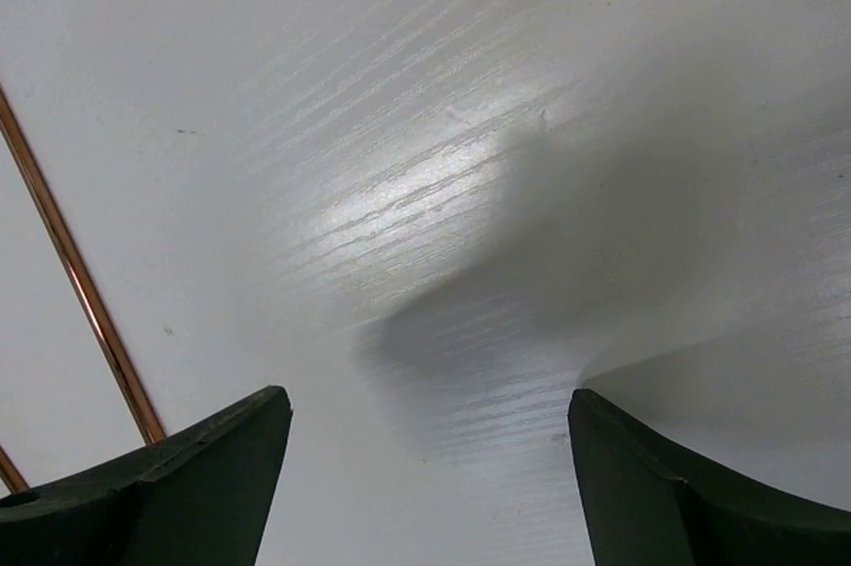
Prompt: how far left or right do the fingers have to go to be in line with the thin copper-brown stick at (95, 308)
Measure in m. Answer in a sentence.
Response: The side-to-side move that centers the gripper on the thin copper-brown stick at (95, 308) is 0.127 m left.

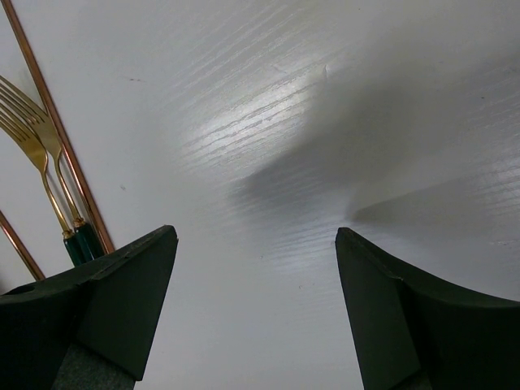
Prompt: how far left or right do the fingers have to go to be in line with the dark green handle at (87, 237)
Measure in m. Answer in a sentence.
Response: The side-to-side move that centers the gripper on the dark green handle at (87, 237) is 0.126 m left.

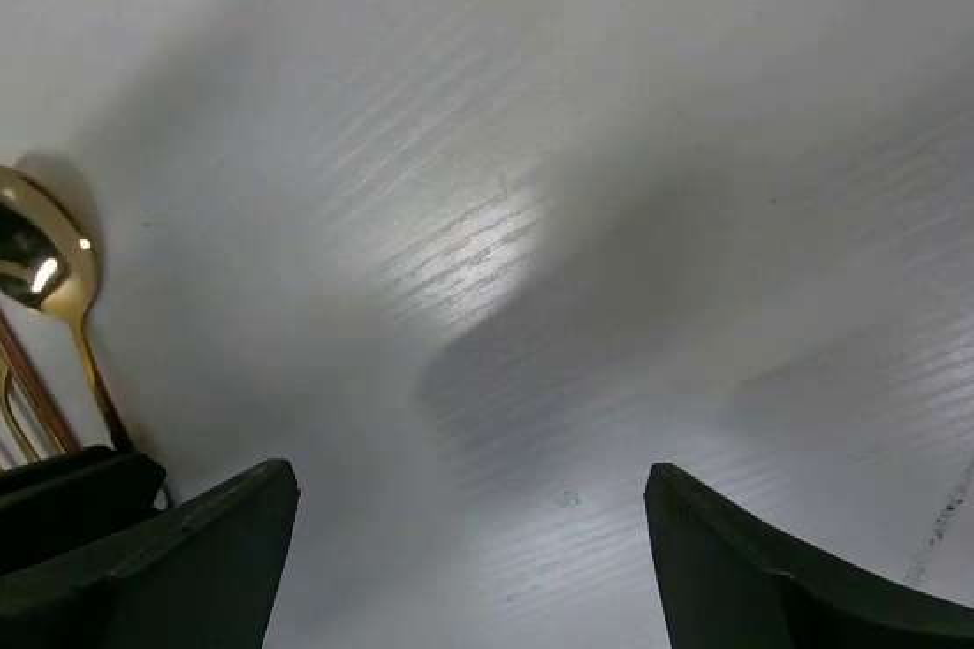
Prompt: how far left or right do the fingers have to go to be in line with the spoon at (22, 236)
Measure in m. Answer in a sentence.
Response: The side-to-side move that centers the gripper on the spoon at (22, 236) is 0.134 m left.

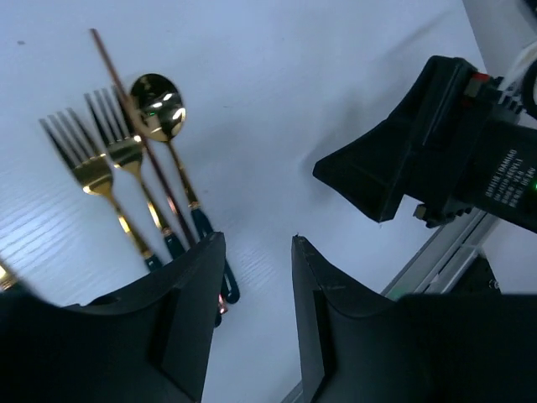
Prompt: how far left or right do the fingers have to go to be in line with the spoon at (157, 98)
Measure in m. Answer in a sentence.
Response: The side-to-side move that centers the gripper on the spoon at (157, 98) is 0.075 m left.

